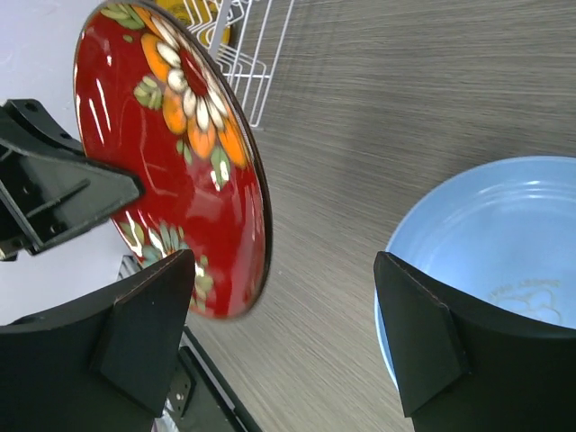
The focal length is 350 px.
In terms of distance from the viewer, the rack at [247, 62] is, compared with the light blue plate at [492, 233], farther.
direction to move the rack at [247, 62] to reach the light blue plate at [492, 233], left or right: right
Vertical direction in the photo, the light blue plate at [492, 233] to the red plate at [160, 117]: up.
